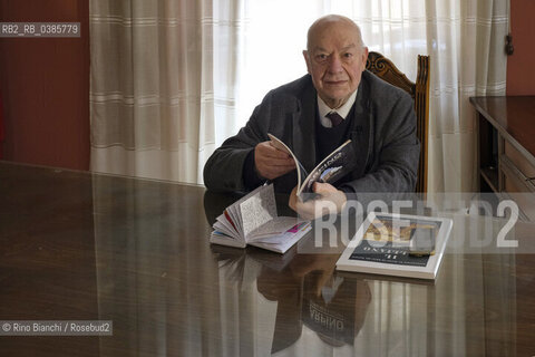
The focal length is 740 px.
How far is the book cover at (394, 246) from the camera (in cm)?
168.8
